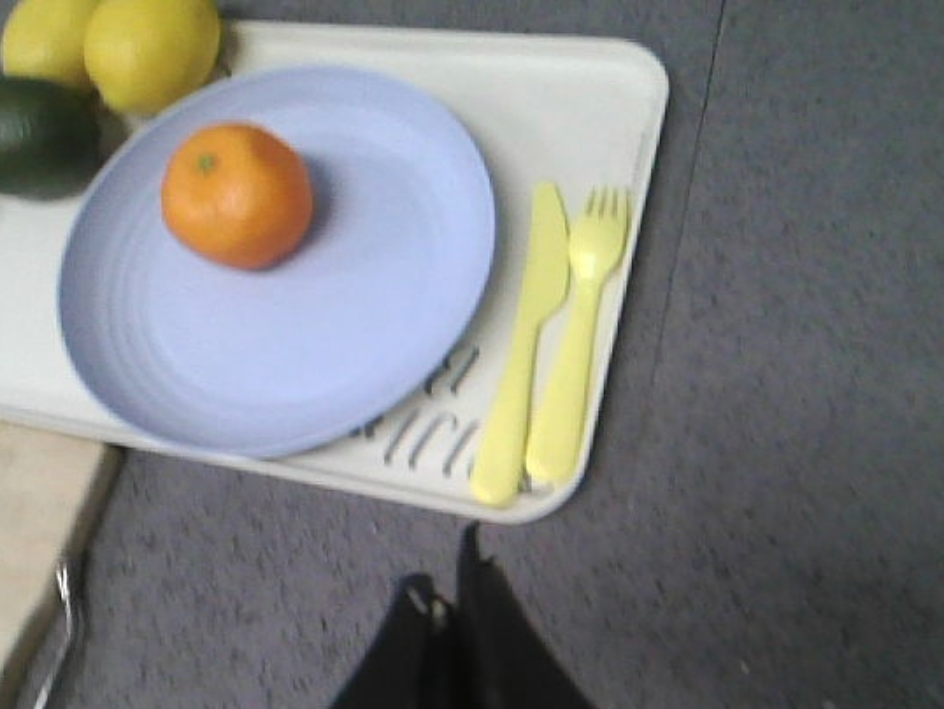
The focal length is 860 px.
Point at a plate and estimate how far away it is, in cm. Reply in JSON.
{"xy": [214, 358], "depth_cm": 43.5}
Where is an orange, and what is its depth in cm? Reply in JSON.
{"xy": [237, 197], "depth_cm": 39.5}
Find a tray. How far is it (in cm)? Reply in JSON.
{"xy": [565, 109], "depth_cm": 44.6}
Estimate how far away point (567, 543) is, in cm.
37.1
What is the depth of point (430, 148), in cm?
45.2
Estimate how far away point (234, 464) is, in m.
0.407
